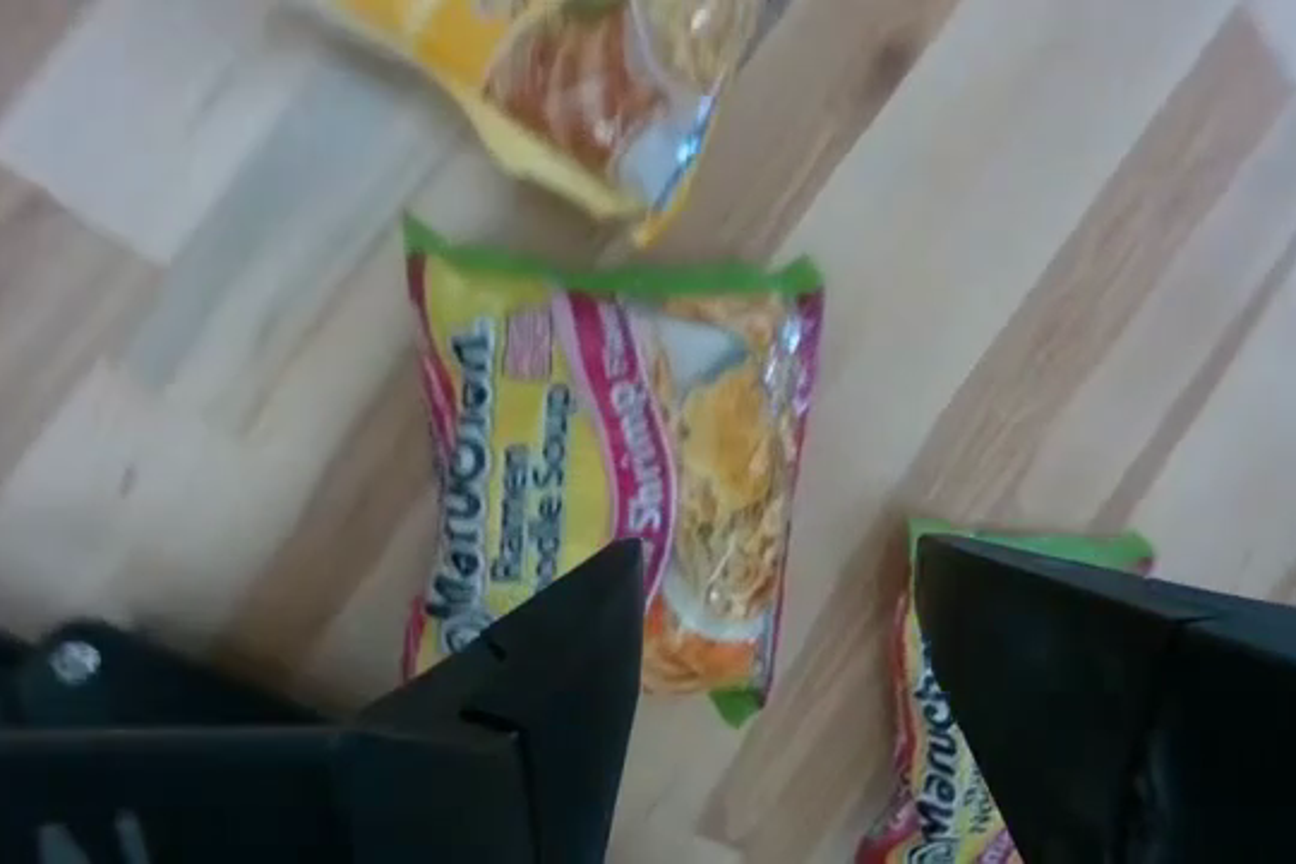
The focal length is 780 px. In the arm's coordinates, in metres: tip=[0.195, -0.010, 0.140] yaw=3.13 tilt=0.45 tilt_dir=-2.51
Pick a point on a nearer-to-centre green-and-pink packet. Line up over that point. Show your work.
Nearer-to-centre green-and-pink packet: pixel (618, 481)
Where the gripper would land: (617, 484)
Offset right in the picture: about 0.000 m
Offset up in the picture: about 0.001 m
Picture right, in the arm's axes = (cos(yaw), sin(yaw)) = (cos(3.13), sin(3.13)) = (-1.000, 0.012)
Picture up, in the arm's axes = (-sin(yaw), cos(yaw)) = (-0.012, -1.000)
Move = offset right * picture right + offset up * picture up = 0.000 * (-1.000, 0.012) + 0.001 * (-0.012, -1.000) = (0.000, -0.001) m
New position = tip + move = (0.195, -0.010) + (0.000, -0.001) = (0.195, -0.011) m
Length of the move = sqrt(0.000^2 + (-0.001)^2) = 0.001 m
Lined up before moving (within 0.02 m)? 0.001 < 0.02, so yes
